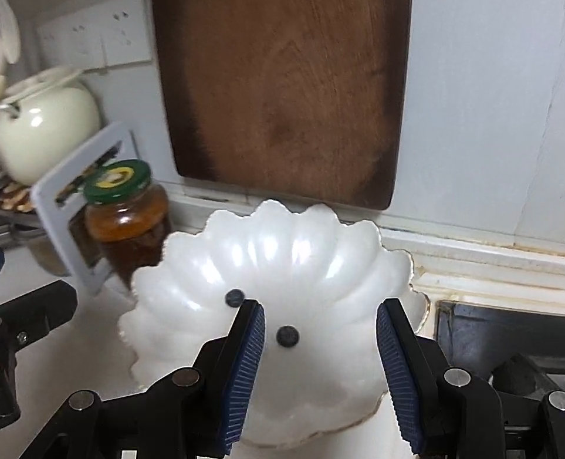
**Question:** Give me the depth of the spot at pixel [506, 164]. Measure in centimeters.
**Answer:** ~31.2 centimetres

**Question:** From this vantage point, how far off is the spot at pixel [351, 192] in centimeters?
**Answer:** ~36.4 centimetres

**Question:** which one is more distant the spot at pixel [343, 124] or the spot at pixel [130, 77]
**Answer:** the spot at pixel [130, 77]

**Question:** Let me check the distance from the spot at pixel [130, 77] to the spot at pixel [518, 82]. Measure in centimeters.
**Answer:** ~45.2 centimetres

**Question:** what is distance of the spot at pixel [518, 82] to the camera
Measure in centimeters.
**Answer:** ~25.9 centimetres

